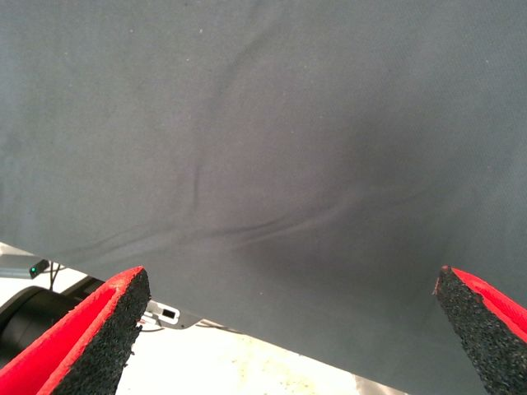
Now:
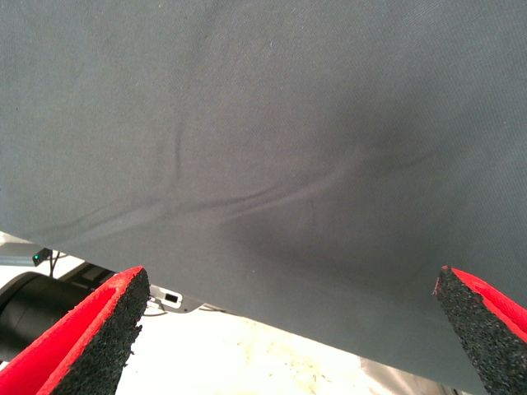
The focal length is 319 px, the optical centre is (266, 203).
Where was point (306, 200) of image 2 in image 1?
[312, 230]
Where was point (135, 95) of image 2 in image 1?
[160, 134]
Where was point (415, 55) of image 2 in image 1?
[410, 108]
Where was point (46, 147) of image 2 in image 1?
[75, 177]
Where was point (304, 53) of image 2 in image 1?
[313, 103]
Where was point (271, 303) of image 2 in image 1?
[276, 323]
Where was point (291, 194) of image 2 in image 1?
[298, 225]
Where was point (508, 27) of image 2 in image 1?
[488, 88]
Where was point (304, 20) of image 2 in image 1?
[313, 75]
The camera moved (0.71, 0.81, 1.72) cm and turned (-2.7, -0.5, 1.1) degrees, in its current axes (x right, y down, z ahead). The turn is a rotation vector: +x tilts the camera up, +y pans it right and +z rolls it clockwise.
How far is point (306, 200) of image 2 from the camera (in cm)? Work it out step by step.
Same point in image 1: (312, 230)
Lens distortion: small
With the camera's turn undone = (312, 230) rotated by (2.7, 0.5, -1.1) degrees = (315, 214)
Shift in y = 214 - 200 = 14 px
Pixels from centre = 214 - 203 = 11 px
Depth = (focal length * move down - pixels from centre * move ahead) / shift = (319 * 0.81 - 11 * 1.72) / 14 = (258.39 - 18.92) / 14 = 239.47 / 14 = 17.1 cm
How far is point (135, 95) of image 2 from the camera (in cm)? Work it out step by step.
Same point in image 1: (160, 134)
Lens distortion: small
With the camera's turn undone = (160, 134) rotated by (2.7, 0.5, -1.1) degrees = (160, 120)
Shift in x = 160 - 135 = 25 px
Pixels from centre = 160 - 266 = -106 px
Depth = (focal length * move right - pixels from centre * move ahead) / shift = (319 * 0.71 - (-106) * 1.72) / 25 = (226.49 - (-182.32)) / 25 = 408.81 / 25 = 16.4 cm
